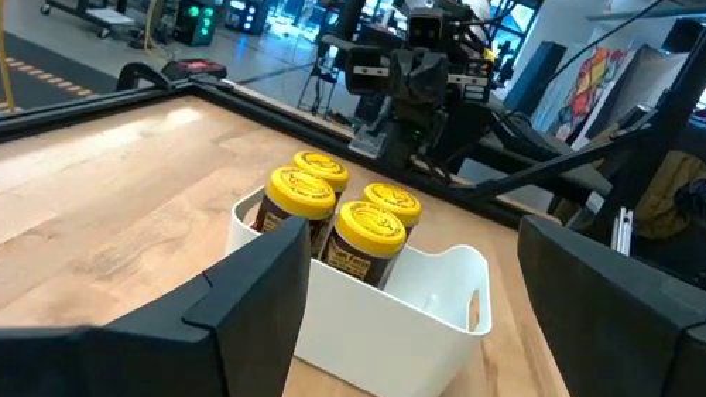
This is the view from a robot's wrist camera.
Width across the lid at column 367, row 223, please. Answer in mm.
47
